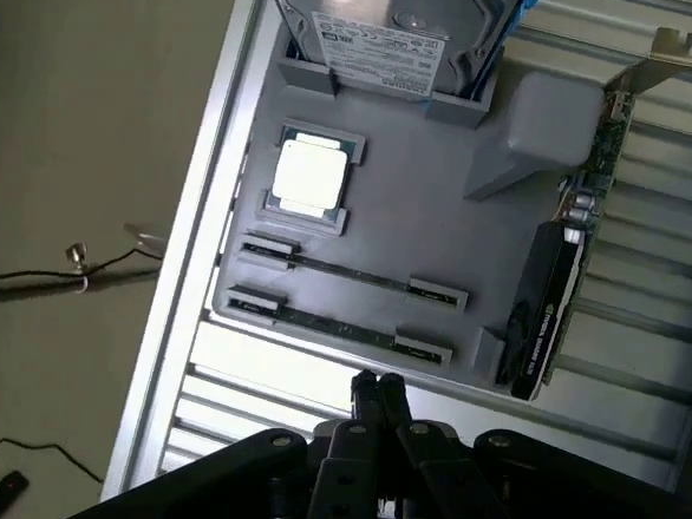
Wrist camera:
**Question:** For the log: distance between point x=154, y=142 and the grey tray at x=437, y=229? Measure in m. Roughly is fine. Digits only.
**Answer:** 1.07

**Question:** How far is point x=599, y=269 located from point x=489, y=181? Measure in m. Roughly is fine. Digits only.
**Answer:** 0.13

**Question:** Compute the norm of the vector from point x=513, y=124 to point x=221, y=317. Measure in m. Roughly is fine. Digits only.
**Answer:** 0.23

